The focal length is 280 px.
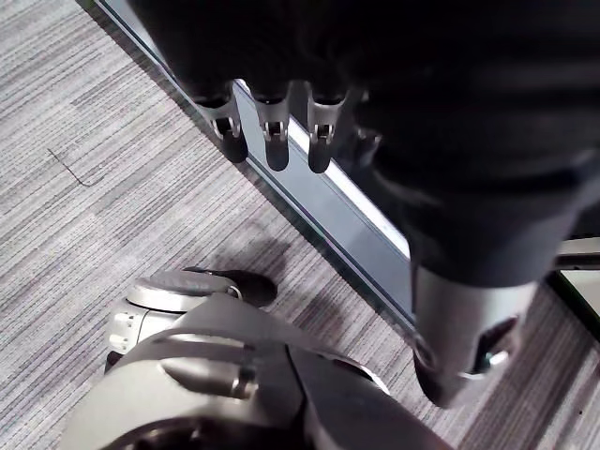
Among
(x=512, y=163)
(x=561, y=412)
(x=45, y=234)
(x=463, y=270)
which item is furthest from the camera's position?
(x=561, y=412)

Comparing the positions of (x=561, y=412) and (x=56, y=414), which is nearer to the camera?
(x=56, y=414)

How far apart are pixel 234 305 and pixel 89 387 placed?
17.24 inches

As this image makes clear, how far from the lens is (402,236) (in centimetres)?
45.5

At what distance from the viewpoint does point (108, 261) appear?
51.1 centimetres

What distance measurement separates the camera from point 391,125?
62mm

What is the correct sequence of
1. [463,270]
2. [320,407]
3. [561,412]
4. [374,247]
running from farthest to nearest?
1. [561,412]
2. [374,247]
3. [320,407]
4. [463,270]

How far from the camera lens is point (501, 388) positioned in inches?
23.52

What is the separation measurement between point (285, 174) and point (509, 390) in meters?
0.644

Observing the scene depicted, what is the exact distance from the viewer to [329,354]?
0.157 meters

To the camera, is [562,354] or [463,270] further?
[562,354]

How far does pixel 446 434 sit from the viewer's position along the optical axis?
22.14 inches

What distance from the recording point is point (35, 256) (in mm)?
490

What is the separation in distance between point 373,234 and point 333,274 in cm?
15.9

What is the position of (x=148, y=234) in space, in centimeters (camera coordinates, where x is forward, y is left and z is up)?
(53.0, 29.8, -0.3)

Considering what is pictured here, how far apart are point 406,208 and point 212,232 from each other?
0.524 m

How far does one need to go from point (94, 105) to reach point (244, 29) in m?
0.656

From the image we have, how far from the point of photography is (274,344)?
14.6cm

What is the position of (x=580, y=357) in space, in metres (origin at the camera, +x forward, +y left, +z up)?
(0.645, -0.623, -0.285)

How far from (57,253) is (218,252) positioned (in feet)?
0.890

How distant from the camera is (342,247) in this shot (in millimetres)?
446

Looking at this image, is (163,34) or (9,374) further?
(9,374)

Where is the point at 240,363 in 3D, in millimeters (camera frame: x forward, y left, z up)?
(120, 29, -55)
